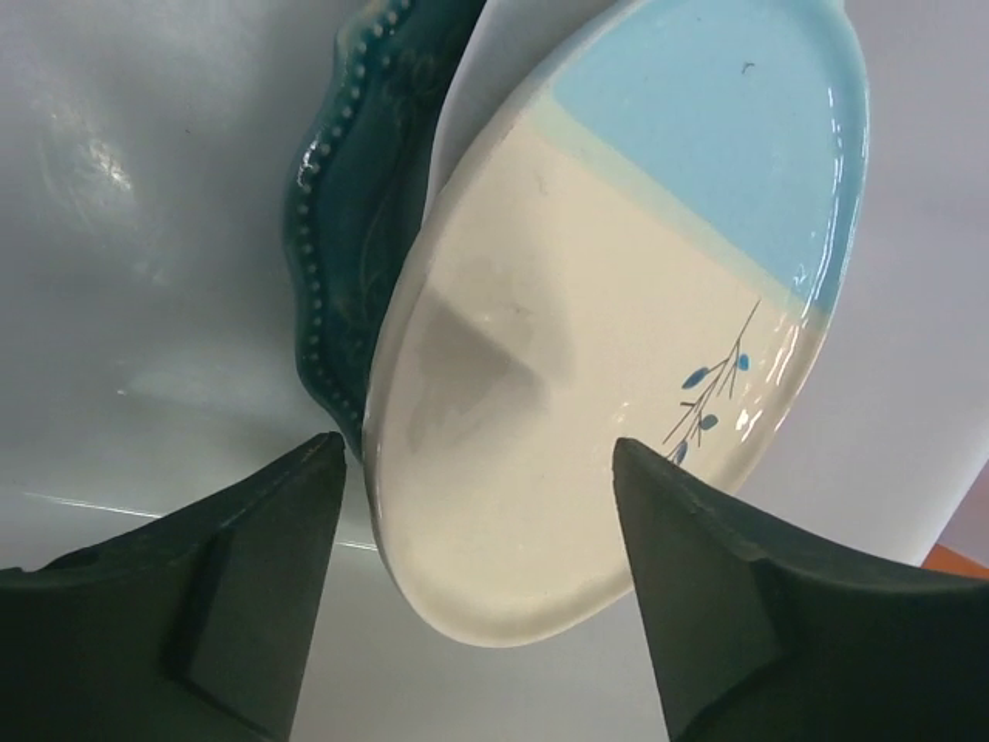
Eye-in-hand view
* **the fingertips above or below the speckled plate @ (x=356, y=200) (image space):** below
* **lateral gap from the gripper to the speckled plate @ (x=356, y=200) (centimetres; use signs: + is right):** -2.8
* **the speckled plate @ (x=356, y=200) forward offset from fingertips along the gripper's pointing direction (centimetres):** 3.9
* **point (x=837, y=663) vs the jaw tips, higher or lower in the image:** lower
